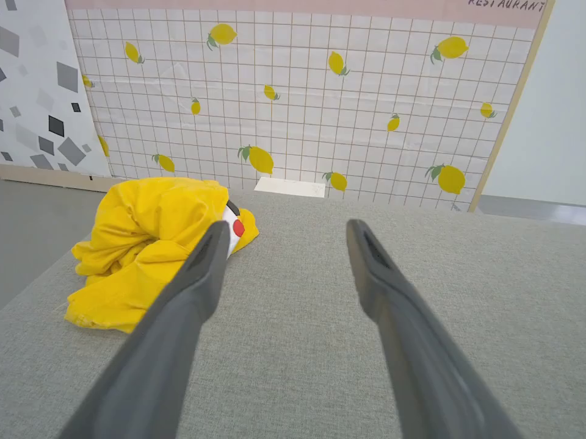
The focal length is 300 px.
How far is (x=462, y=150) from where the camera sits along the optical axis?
2.806ft

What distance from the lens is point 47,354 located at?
22.7cm

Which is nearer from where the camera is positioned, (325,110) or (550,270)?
(550,270)

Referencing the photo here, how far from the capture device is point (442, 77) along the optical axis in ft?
2.504

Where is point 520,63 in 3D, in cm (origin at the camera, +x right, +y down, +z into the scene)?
(56.1, -38.4, 72.5)

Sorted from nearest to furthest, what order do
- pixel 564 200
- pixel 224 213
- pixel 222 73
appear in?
pixel 224 213, pixel 222 73, pixel 564 200

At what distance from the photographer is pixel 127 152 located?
997mm

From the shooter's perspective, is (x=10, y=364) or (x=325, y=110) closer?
(x=10, y=364)

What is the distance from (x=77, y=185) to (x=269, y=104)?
851 millimetres

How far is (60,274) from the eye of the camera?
30.6cm

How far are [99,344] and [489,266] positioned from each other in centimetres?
38.5

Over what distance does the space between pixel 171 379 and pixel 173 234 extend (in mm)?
207

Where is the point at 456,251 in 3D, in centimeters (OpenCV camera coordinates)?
(18.6, 3.6, 34.9)

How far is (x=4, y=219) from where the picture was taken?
961 mm

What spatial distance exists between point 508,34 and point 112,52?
3.433 ft

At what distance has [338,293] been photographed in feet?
0.936

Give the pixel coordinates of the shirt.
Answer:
(149, 244)

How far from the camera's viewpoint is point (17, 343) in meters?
0.234
